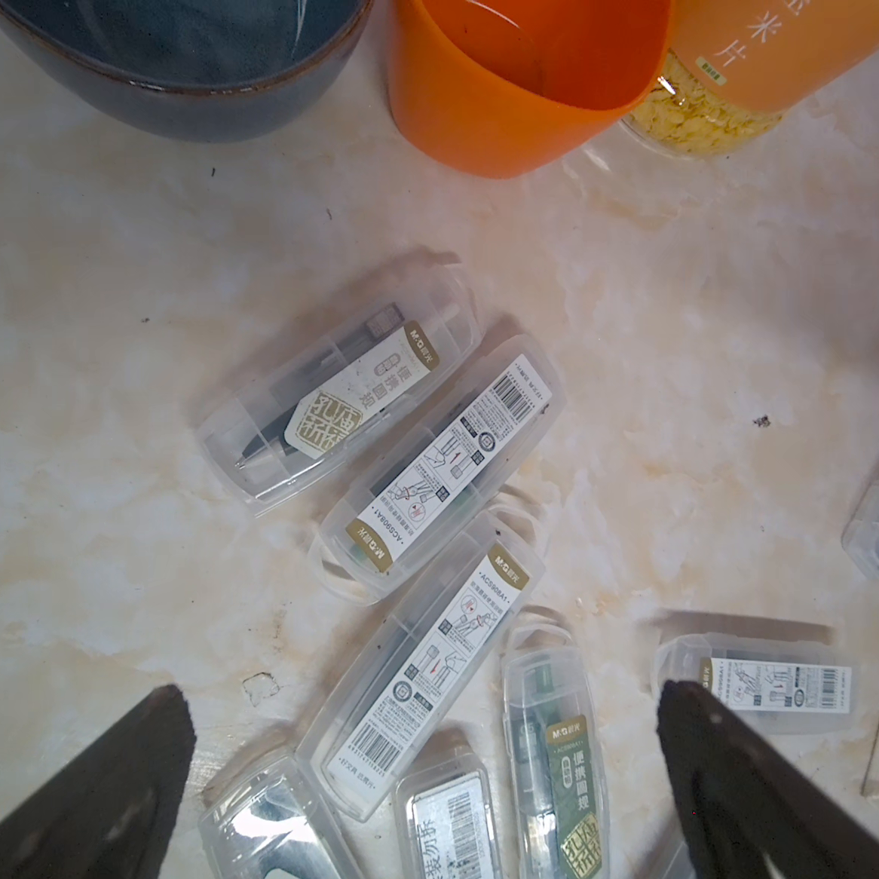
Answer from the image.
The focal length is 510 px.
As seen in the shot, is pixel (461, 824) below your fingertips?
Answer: yes
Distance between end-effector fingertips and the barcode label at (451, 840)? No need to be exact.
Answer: approx. 7 inches
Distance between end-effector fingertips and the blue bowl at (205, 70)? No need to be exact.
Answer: approx. 9 inches
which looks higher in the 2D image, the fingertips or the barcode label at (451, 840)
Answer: the fingertips
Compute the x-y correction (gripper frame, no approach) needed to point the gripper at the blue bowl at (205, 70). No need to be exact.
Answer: 3 inches to the left, then 5 inches up
